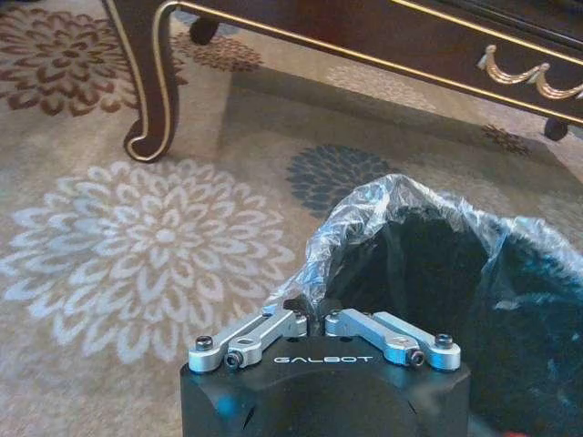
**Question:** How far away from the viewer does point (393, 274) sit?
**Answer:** Seen from the camera, point (393, 274) lies at a depth of 24.9 centimeters.

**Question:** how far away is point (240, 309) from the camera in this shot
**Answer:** The image puts point (240, 309) at a depth of 56.4 centimeters.

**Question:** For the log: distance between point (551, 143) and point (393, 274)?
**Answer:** Point (551, 143) and point (393, 274) sit about 170.2 centimeters from each other.

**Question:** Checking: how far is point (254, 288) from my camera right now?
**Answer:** The image puts point (254, 288) at a depth of 60.1 centimeters.

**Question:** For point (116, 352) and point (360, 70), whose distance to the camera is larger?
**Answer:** Of the two, point (116, 352) and point (360, 70), the farther is point (360, 70).

